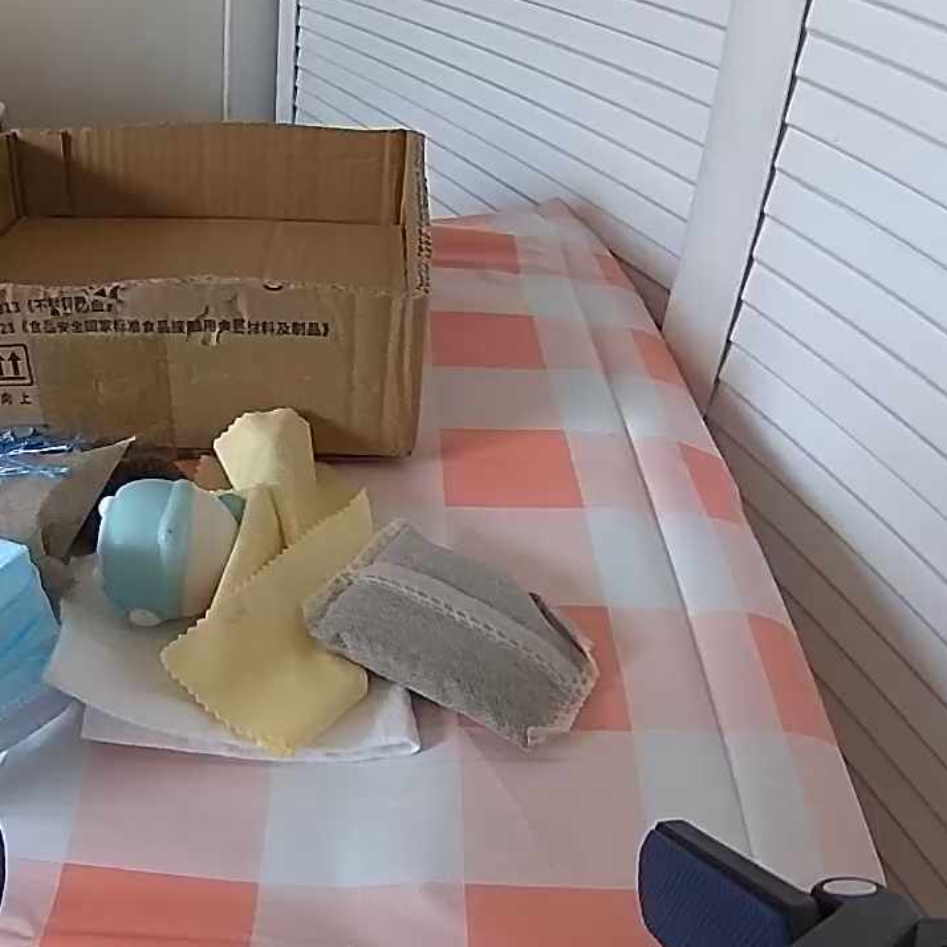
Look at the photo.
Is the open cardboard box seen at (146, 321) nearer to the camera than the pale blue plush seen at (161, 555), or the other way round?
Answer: The pale blue plush.
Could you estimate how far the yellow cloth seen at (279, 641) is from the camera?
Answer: 0.307m.
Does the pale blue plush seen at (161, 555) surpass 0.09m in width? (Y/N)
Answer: N.
